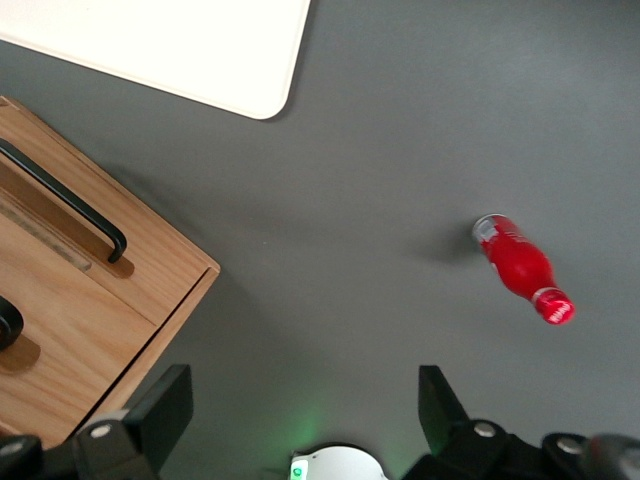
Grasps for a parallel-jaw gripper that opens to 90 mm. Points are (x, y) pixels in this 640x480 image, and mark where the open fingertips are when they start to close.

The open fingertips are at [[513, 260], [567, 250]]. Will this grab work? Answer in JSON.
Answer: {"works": false, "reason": "misses"}

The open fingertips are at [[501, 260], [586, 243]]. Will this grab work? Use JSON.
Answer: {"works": false, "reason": "misses"}

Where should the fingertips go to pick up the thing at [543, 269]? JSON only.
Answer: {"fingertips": [[527, 311], [557, 276]]}

